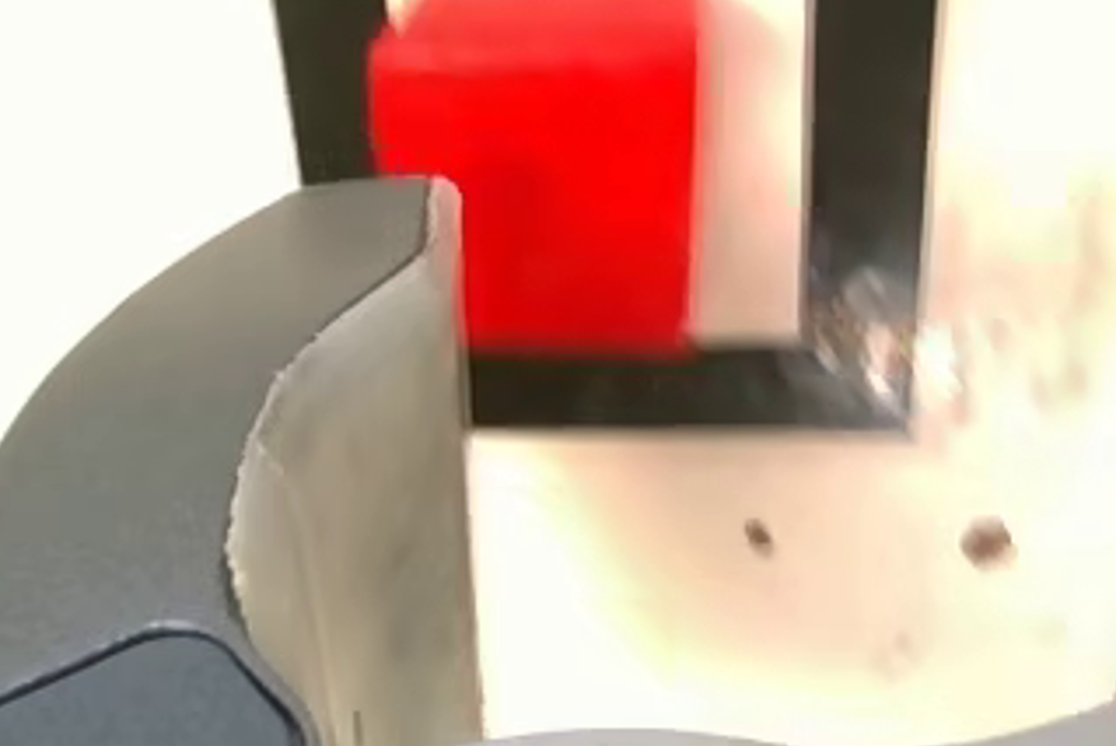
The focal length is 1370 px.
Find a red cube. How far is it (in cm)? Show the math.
Pixel: (540, 92)
Edges: (379, 164), (694, 164)
Apparent size = 694 - 379 = 315 px
Physical size ≈ 3.9 cm
Distance = focal length * physical size / apparent size = 1370 * 3.9 / 315 = 17.0 cm
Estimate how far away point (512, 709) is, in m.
0.27
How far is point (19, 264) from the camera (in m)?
0.24
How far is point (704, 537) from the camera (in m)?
0.24
